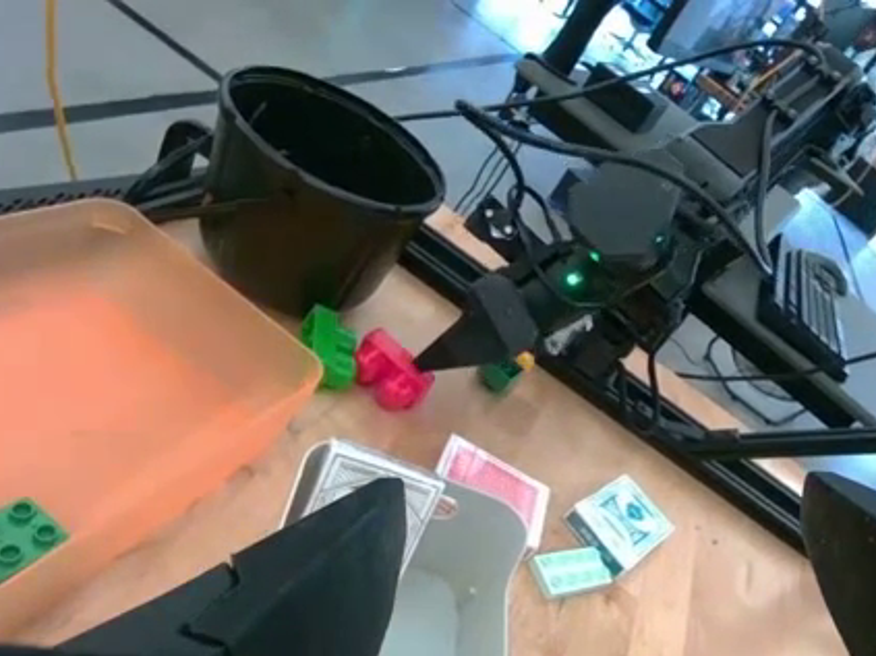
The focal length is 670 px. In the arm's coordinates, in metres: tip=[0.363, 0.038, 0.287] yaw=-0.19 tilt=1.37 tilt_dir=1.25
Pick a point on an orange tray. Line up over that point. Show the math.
Orange tray: pixel (59, 394)
Where the gripper would land: below the picture
Gap right in the picture ≈ -0.168 m
Gap up in the picture ≈ 0.237 m
Picture right, in the arm's axes = (cos(yaw), sin(yaw)) = (cos(-0.19), sin(-0.19)) = (0.982, -0.189)
Picture up, in the arm's axes = (-sin(yaw), cos(yaw)) = (0.189, 0.982)
Move = gap right × picture right + gap up × picture up = -0.168 × (0.982, -0.189) + 0.237 × (0.189, 0.982) = (-0.120, 0.264) m
Target = tip + move = (0.363, 0.038) + (-0.120, 0.264) = (0.243, 0.302) m
Length of the move = √((-0.120)² + 0.264²) = 0.290 m
Lined up before moving (within 0.02 m)? 0.290 ≥ 0.02, so no
